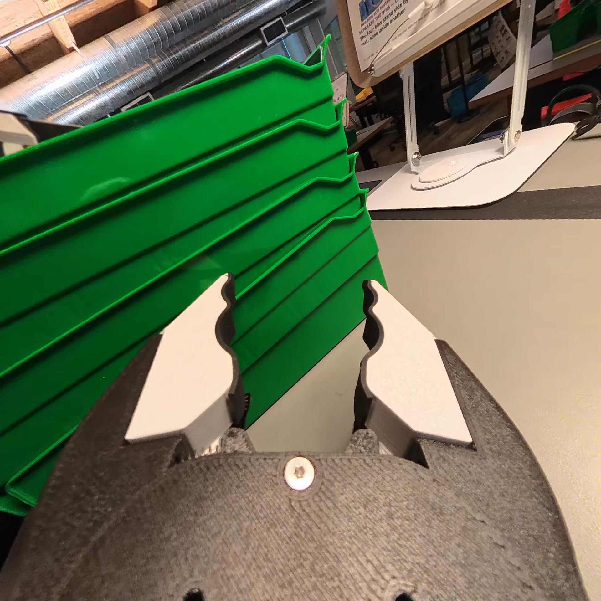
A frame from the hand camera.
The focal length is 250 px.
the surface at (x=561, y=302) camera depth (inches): 6.2
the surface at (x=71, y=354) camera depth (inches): 5.1
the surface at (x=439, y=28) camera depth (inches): 11.1
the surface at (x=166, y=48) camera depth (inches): 150.1
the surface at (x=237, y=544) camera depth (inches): 1.6
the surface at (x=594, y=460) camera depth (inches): 4.1
